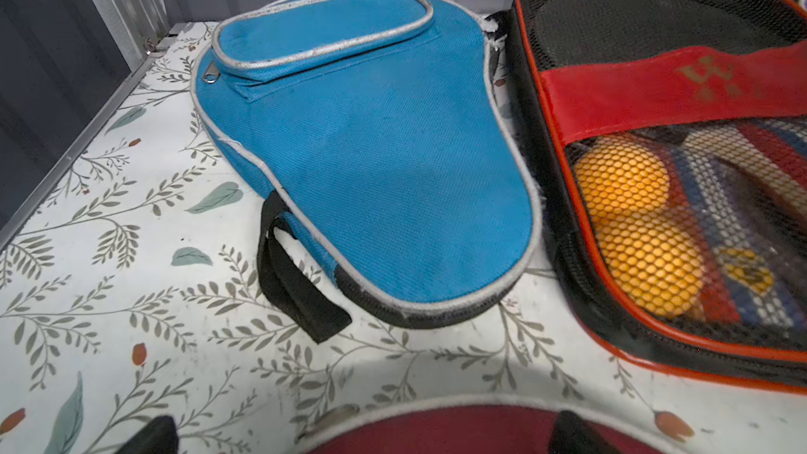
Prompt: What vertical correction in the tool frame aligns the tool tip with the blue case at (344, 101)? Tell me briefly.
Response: Move the gripper 1.9 inches up.

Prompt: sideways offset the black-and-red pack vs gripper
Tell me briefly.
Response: 6.5 inches to the right, roughly.

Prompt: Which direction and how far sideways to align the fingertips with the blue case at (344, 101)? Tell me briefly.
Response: Roughly 0.4 inches to the left for the blue case.

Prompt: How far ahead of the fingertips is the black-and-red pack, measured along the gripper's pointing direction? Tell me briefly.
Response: It's 4.5 inches.

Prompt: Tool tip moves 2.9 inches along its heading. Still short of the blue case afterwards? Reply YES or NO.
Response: YES

